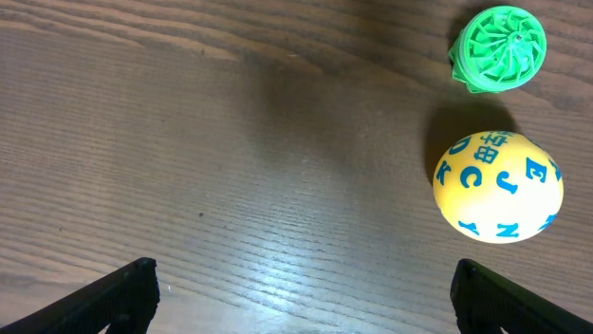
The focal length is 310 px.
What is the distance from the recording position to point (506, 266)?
21.6 cm

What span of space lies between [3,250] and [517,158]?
0.36 metres

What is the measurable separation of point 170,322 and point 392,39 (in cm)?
26.8

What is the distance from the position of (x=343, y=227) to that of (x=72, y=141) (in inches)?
8.54

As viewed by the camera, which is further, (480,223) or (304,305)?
(304,305)

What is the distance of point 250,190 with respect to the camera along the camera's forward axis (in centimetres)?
22.8

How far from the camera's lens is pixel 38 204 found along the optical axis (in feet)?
0.79

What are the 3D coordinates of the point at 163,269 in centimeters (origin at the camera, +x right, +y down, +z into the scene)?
(-10.1, 7.8, 23.5)

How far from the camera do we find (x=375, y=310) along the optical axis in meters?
0.22

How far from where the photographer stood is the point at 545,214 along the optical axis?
15.6 centimetres

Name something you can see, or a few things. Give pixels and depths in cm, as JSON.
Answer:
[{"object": "ball", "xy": [497, 186], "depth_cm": 15.6}]

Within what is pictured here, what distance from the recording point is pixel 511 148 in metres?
0.16

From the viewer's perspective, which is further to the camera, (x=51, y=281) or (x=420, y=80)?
(x=51, y=281)

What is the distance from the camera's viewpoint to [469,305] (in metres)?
0.09

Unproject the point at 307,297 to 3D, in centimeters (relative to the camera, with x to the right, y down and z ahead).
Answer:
(0.9, 9.7, 22.8)

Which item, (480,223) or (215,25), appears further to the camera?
(215,25)

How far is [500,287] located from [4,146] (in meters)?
0.33

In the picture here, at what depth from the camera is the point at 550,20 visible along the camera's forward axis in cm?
20.8
